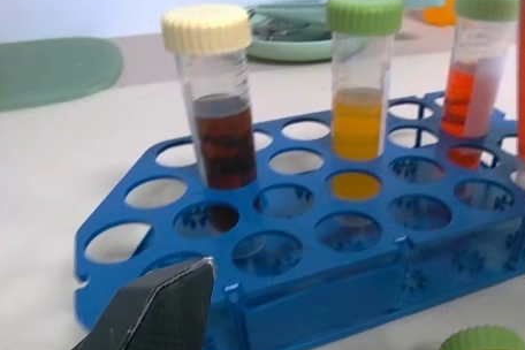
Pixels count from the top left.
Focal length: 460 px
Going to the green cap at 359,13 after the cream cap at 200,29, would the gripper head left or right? Right.
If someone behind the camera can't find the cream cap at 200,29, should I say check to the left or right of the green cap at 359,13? Left.
